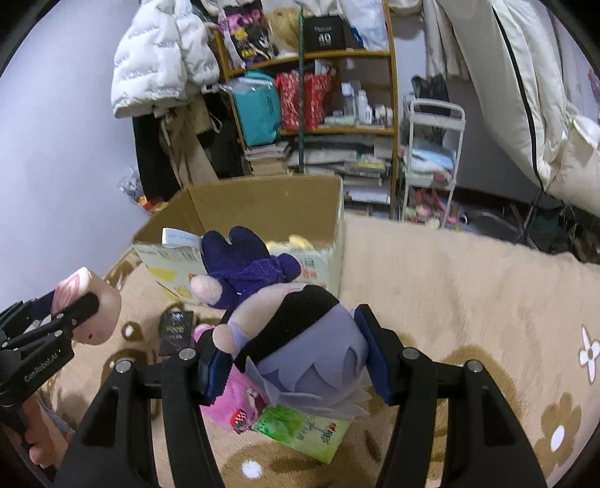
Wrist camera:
* **sensor-to-doll at (300,338) distance:** 8.5 centimetres
* **the small black packet at (176,330) distance from lens:** 24.5 centimetres
* **Euclidean distance the spot at pixel (409,364) to the spot at pixel (435,298):** 23.2 centimetres
